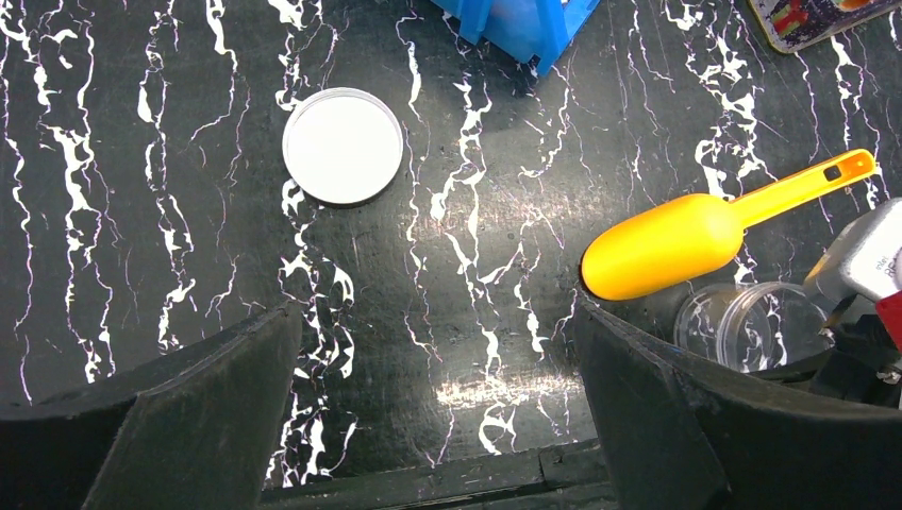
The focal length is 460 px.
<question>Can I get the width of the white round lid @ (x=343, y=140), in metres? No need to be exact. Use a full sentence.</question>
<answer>A grasp on the white round lid @ (x=343, y=140) requires a jaw opening of about 0.09 m.</answer>
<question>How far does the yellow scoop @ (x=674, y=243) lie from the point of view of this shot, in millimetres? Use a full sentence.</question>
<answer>The depth of the yellow scoop @ (x=674, y=243) is 317 mm.</answer>
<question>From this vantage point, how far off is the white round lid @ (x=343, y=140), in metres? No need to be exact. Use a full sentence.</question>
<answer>The white round lid @ (x=343, y=140) has a depth from the camera of 0.34 m.</answer>
